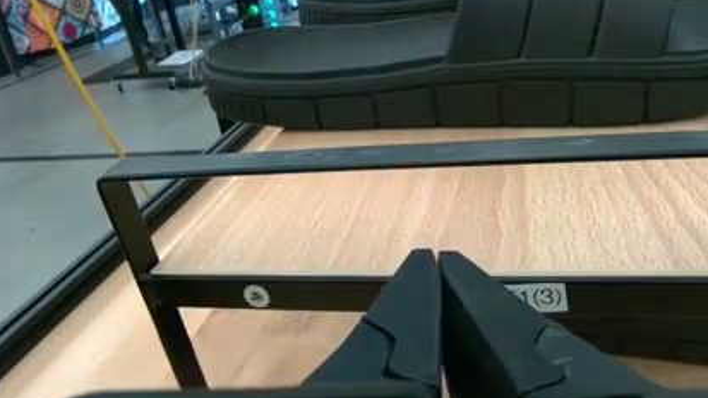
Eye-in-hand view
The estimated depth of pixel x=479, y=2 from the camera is 21 cm.
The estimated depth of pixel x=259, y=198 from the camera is 19 cm.
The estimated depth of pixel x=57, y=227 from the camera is 262 cm.
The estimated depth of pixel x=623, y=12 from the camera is 20 cm.
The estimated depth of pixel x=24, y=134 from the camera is 396 cm.
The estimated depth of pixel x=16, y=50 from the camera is 569 cm.
